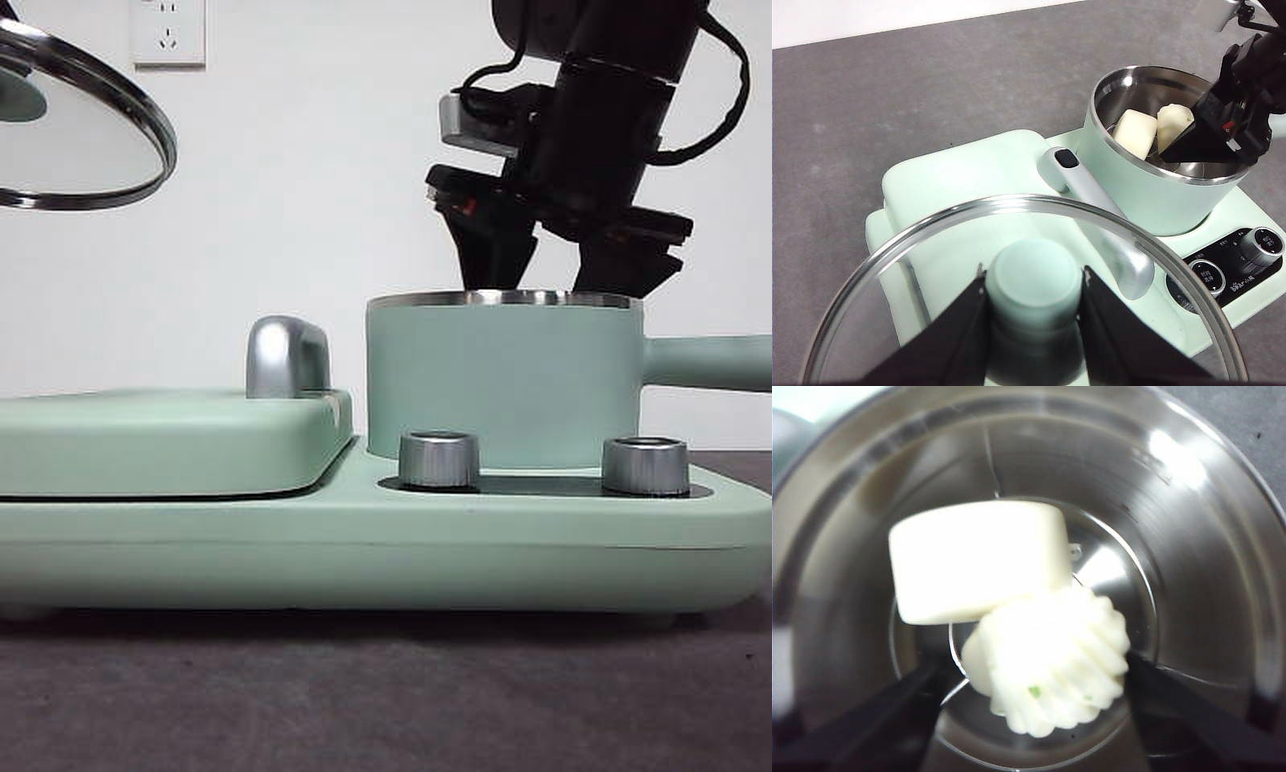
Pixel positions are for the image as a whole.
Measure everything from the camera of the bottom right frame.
Q1. Relative to my fingertips, how far to the side is the smooth bun @ [976, 559]? (Unit: mm) Format: JSON Use signs: + is right.
A1. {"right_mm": -18}

Q2. State the distance between the gripper fingertips and the twisted bun @ [1048, 660]. (Unit: mm) Format: JSON
A2. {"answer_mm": 28}

Q3. Estimate the camera's range to the smooth bun @ [976, 559]. (Unit: mm) Format: JSON
A3. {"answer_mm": 105}

